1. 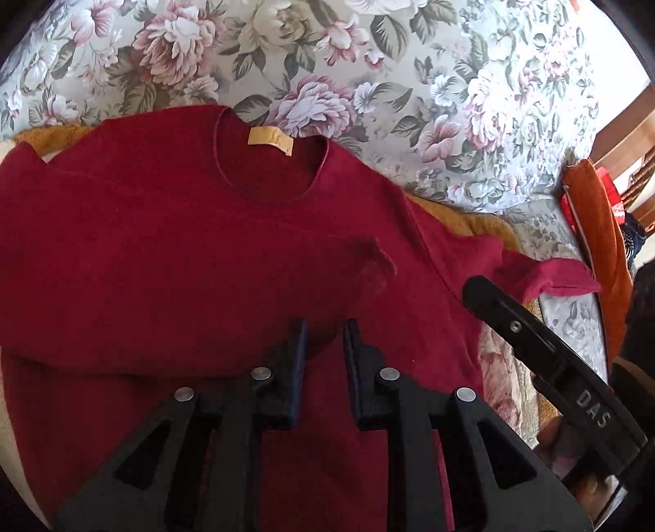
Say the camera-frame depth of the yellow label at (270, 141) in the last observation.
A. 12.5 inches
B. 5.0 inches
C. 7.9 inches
C

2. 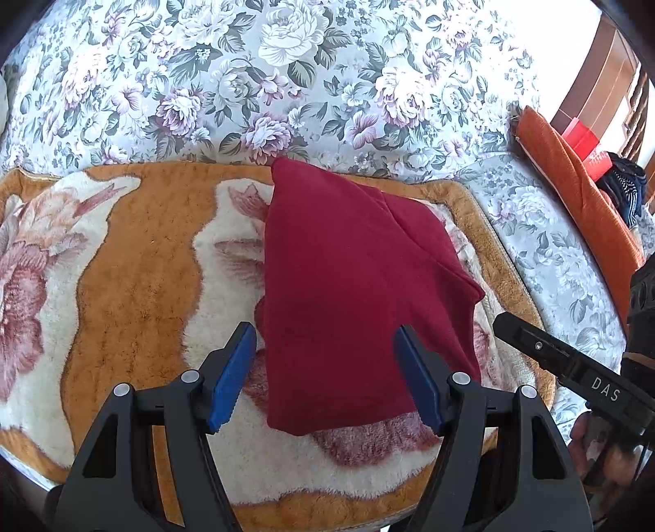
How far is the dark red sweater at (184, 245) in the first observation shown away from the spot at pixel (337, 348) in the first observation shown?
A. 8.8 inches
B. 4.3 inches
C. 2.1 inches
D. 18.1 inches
B

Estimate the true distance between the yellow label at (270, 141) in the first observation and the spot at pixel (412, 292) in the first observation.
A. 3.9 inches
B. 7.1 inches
B

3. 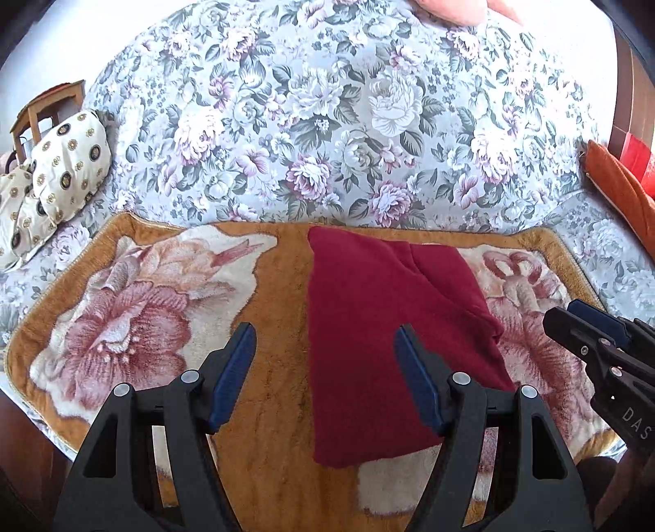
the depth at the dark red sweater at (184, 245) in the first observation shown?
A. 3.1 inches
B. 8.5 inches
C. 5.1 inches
C

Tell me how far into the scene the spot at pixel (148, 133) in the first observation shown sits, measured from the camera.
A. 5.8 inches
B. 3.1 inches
A

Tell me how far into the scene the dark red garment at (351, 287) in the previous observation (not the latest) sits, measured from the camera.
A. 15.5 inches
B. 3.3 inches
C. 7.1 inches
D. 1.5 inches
C

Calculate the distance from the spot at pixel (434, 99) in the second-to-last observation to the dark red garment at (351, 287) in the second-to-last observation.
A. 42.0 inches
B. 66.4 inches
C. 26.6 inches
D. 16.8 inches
D

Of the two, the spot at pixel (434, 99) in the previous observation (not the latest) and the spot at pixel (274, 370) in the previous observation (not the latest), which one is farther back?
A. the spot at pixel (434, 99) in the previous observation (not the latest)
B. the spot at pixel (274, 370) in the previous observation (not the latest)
A

